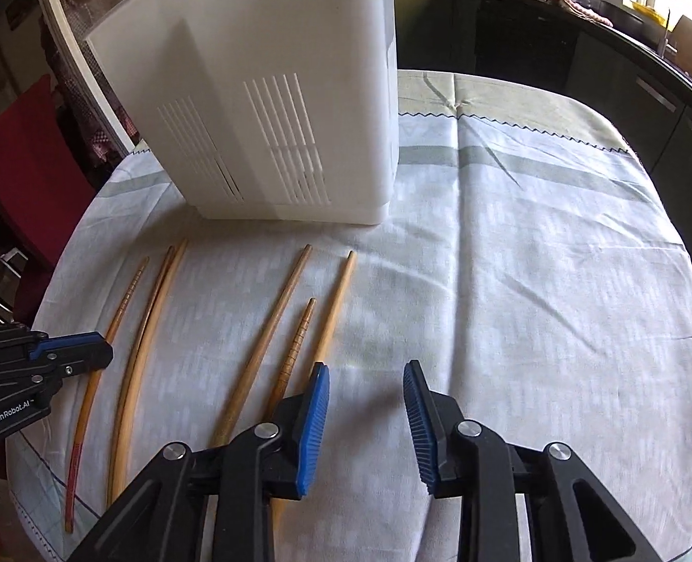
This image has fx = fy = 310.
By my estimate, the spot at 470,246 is sixteen centimetres from the camera.
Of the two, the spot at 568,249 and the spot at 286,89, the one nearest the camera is the spot at 286,89.
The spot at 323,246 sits seventeen centimetres from the camera.
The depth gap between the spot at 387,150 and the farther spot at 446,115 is ten centimetres.
